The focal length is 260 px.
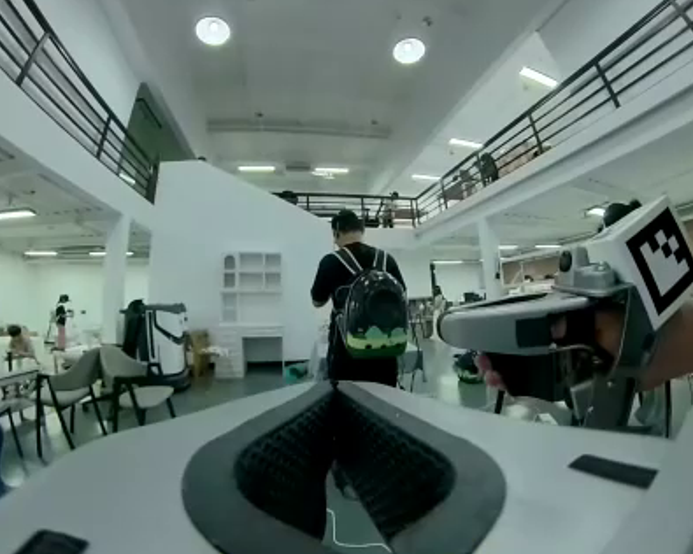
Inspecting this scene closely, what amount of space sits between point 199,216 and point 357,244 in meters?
4.60

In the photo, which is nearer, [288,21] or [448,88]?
[288,21]

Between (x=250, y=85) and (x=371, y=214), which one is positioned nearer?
(x=250, y=85)

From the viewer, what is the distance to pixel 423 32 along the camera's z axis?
4624mm

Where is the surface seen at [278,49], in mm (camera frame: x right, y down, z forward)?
(-1653, -5578, 5094)

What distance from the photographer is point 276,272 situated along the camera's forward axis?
520.4 centimetres

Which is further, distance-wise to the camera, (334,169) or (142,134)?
(334,169)

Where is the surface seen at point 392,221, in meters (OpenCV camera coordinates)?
(1.513, -1.811, 8.585)

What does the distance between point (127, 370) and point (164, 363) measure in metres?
1.68

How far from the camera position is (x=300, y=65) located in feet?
18.64

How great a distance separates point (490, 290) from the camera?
511.5 centimetres

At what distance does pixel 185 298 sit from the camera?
480.7 centimetres

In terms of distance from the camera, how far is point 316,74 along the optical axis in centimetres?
605.0

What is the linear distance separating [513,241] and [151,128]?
463.26 inches

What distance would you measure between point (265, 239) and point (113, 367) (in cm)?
387.0

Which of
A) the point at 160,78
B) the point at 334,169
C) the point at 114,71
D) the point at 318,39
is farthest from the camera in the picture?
the point at 334,169

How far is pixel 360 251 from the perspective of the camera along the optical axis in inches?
73.91

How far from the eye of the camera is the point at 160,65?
4042mm

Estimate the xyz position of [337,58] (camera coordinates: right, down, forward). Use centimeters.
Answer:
(-17.6, -557.6, 553.4)

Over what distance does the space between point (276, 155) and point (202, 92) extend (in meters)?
4.04

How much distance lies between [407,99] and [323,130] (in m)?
3.14

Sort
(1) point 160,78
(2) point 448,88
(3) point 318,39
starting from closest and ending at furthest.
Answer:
(1) point 160,78 < (3) point 318,39 < (2) point 448,88

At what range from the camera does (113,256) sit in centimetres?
362.8
